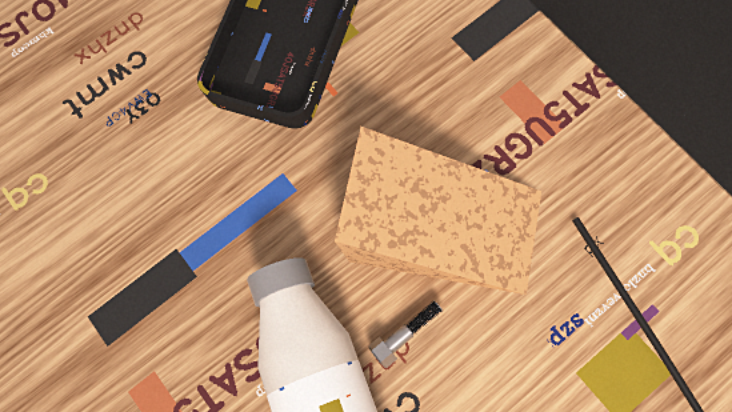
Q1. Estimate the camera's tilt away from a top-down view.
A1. Approx. 17 deg.

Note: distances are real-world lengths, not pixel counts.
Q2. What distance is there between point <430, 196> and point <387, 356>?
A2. Approx. 0.081 m.

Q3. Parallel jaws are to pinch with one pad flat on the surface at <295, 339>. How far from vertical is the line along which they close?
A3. Approx. 19 deg.

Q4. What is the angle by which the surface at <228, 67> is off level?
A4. Approx. 1 deg.

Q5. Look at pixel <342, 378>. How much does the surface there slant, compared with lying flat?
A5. Approx. 42 deg.

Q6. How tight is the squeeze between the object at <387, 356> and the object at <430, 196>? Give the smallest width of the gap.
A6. Approx. 0.012 m.

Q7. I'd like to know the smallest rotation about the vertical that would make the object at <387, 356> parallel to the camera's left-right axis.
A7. Approx. 38 deg.

